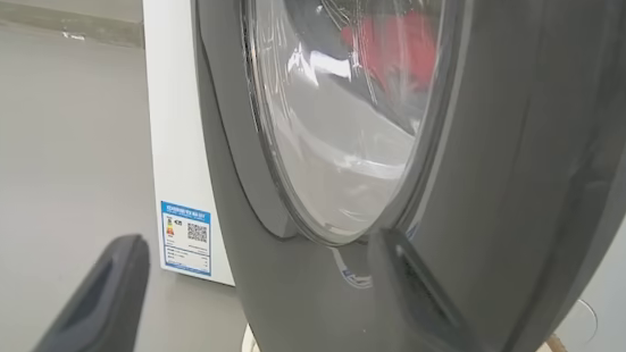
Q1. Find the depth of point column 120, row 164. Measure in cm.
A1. Maybe 99.8 cm.

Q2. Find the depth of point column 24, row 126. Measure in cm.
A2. Maybe 107.7 cm.

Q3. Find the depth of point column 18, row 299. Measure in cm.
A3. Maybe 71.1 cm.

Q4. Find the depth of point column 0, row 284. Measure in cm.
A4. Maybe 73.1 cm.

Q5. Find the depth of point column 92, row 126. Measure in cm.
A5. Maybe 110.3 cm.

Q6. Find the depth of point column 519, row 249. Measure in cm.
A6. Maybe 12.6 cm.

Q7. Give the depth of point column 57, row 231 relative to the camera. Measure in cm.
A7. Close to 83.4 cm.

